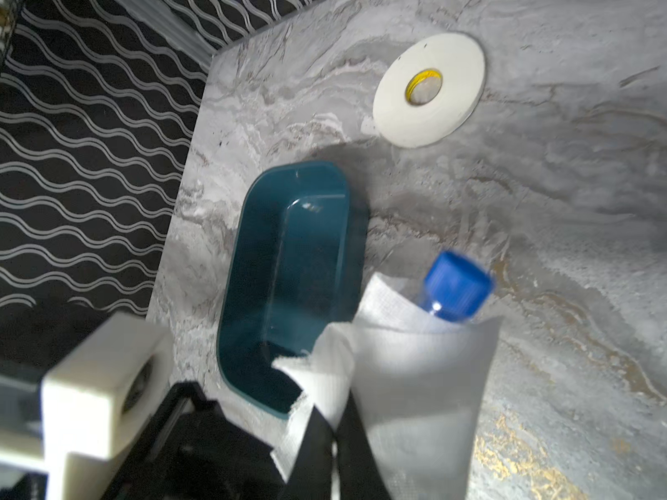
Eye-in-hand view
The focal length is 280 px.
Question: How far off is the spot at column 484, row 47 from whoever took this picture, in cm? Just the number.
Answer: 28.3

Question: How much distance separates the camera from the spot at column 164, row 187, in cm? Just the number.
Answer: 65.8

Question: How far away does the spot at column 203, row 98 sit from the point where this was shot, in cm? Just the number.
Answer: 63.3

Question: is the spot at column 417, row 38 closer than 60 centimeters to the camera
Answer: yes

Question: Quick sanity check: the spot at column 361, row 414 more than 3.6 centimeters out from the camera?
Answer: yes

